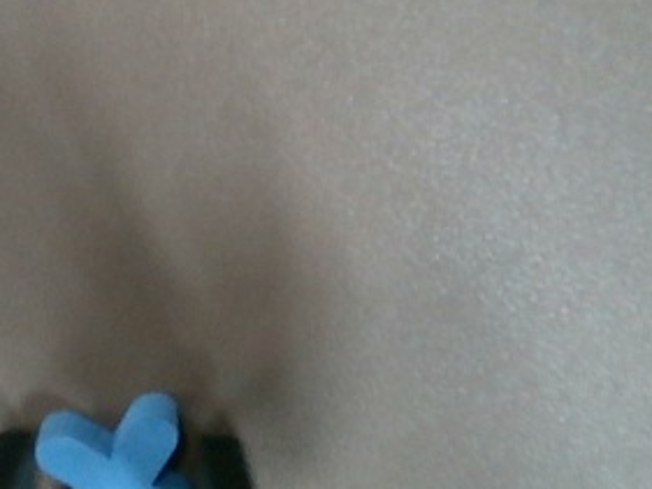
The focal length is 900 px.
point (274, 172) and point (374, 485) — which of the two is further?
point (374, 485)

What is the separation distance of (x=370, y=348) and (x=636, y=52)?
61 mm

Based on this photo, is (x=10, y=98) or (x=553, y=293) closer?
(x=10, y=98)

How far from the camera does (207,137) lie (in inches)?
5.37

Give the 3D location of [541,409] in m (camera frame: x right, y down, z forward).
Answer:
(0.035, 0.027, 0.159)

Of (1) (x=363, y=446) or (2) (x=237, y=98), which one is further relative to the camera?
(1) (x=363, y=446)

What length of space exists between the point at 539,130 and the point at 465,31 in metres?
0.020

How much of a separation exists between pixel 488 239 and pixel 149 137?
0.182 ft

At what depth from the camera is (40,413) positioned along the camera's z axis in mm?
148

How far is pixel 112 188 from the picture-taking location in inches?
5.39

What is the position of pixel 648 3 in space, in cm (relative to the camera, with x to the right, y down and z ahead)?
(4.7, -3.6, 13.9)

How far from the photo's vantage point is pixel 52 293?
14.1 cm

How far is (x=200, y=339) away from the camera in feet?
0.484

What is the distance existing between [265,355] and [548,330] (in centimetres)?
4.6

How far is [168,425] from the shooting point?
0.144 meters

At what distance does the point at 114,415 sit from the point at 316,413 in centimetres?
3.4

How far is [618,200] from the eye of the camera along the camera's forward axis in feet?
0.488

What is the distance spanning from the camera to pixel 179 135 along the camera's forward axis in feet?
0.445

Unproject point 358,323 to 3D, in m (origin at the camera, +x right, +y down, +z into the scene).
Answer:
(0.005, 0.013, 0.150)

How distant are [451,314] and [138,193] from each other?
2.13 inches

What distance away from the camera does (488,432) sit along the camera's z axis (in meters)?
0.159
